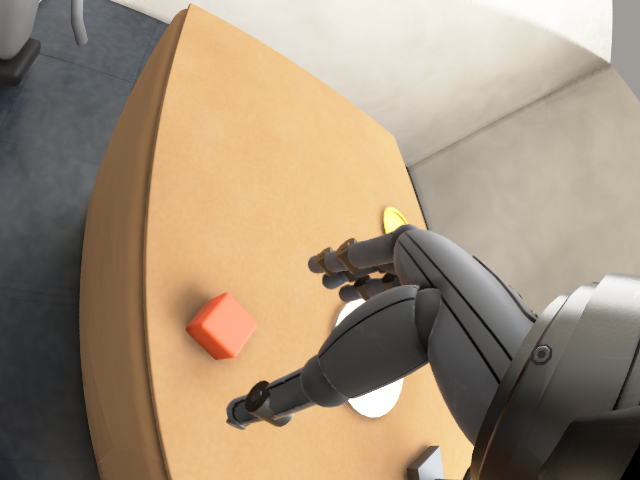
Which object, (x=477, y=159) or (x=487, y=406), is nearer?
(x=487, y=406)

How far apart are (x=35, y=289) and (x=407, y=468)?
92.3 cm

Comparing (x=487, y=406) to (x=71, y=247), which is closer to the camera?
(x=487, y=406)

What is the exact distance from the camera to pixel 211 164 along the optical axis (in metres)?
0.280

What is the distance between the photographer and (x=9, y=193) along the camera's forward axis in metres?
0.548

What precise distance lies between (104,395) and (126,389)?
0.528 ft

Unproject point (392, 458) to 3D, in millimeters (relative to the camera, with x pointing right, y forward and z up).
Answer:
(91, 309, -275)

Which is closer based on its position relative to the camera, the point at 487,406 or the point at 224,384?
the point at 487,406

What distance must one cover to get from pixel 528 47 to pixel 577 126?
3.053 feet

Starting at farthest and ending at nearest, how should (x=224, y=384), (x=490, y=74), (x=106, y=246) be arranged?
(x=490, y=74)
(x=106, y=246)
(x=224, y=384)

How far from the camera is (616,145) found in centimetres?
170.9

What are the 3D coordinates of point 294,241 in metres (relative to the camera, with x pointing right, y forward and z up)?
(-0.028, 0.330, -0.002)

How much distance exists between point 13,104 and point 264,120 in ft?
3.374

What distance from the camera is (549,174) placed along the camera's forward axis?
2179 millimetres

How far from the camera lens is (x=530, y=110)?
7.617 feet

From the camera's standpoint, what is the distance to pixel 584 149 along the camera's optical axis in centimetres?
194.0

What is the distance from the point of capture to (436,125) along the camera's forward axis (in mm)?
2585

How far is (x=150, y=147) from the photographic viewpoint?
0.245 meters

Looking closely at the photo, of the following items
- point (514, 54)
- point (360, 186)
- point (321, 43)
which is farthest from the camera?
point (514, 54)

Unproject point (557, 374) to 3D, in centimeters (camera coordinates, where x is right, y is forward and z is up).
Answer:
(3.5, 3.3, -2.0)

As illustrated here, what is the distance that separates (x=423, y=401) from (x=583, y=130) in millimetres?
3012

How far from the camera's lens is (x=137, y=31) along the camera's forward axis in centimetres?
108.2

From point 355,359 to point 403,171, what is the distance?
0.694m
